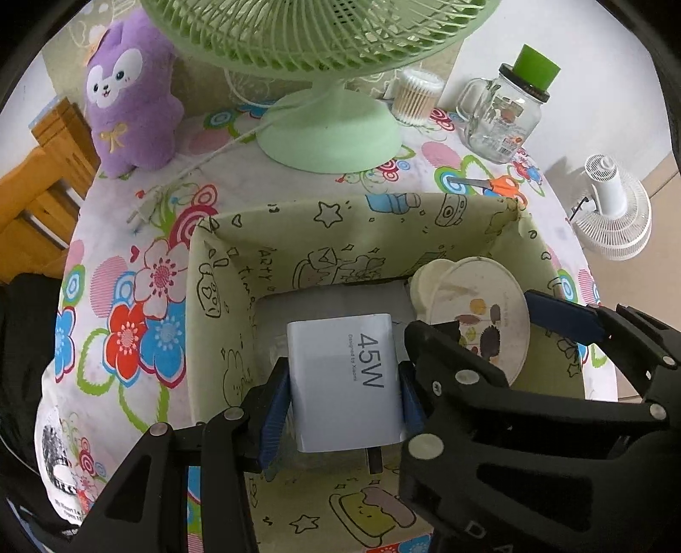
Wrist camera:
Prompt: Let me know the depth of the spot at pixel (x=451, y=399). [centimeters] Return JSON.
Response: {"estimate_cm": 6.3}

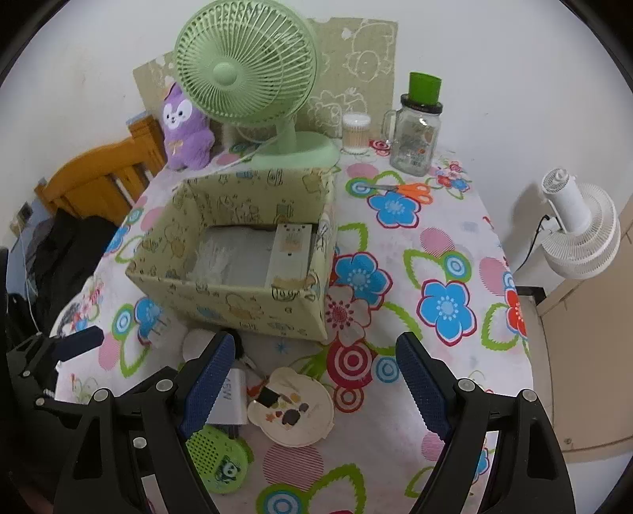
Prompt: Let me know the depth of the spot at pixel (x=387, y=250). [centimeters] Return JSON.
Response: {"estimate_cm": 30.4}

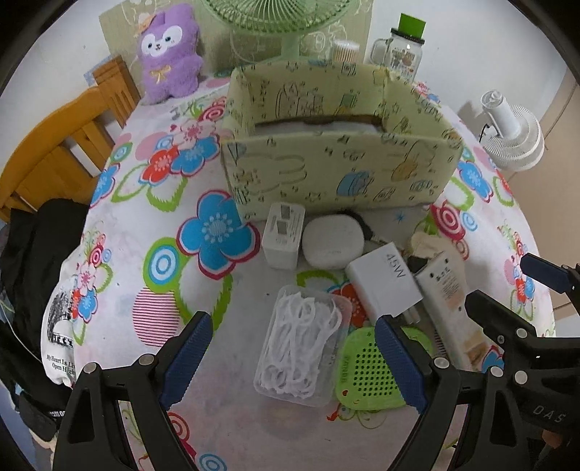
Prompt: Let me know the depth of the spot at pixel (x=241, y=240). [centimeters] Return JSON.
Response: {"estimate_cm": 20.3}

